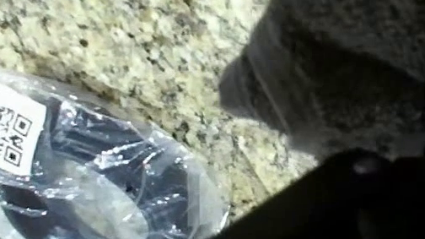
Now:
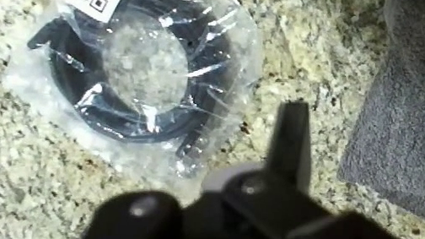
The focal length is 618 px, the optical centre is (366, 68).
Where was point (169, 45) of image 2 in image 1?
[111, 186]
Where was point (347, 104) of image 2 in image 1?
hidden
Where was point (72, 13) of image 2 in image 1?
out of view
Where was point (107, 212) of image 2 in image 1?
on the gripper
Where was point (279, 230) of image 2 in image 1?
on the gripper
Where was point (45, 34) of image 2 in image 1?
out of view
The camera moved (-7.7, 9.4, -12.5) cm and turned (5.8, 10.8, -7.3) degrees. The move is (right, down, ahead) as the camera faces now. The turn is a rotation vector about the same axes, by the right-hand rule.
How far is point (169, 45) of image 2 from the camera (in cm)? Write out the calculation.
Match in image 1: (111, 186)
Lens distortion: small
Without the rotation = (111, 186) rotated by (-5.8, -10.8, 7.3) degrees = (-67, 223)
Parallax in x = -67 - 169 = -236 px
Pixels from centre = -67 - 366 = -433 px
Depth = (focal length · move right - pixels from centre · move ahead) / parallax = (618 · (-7.7) - (-433) · (-12.5)) / (-236) = (-4758.6 - 5412.5) / (-236) = -10171.1 / (-236) = 43.1 cm
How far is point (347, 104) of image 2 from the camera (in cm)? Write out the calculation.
Match in image 1: hidden, so can't triangulate
Estimated depth ≈ 45.6 cm
